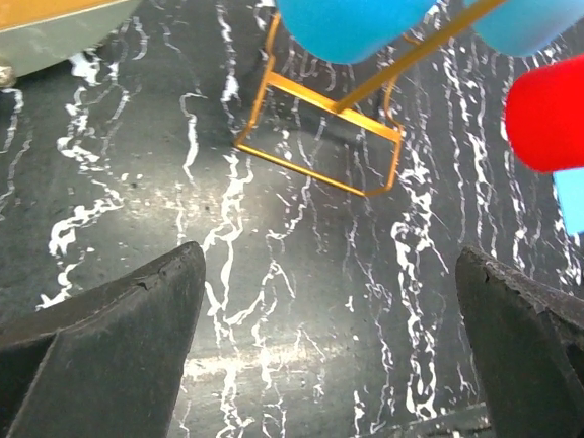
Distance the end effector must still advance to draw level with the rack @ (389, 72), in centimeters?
20.5 centimeters
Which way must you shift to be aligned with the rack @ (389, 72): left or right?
Right
